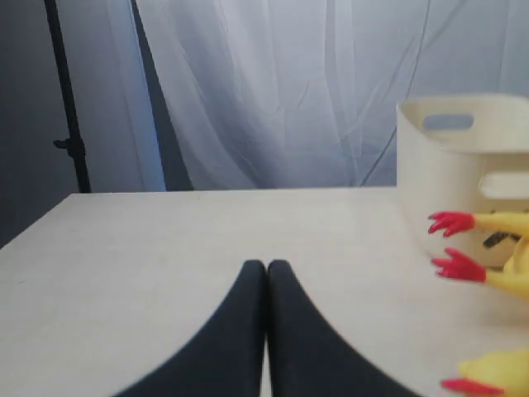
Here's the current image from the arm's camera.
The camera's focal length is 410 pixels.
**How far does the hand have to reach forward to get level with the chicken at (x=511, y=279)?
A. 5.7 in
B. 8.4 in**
B

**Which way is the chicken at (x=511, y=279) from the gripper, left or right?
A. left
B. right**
B

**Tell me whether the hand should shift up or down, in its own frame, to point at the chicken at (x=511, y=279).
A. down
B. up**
A

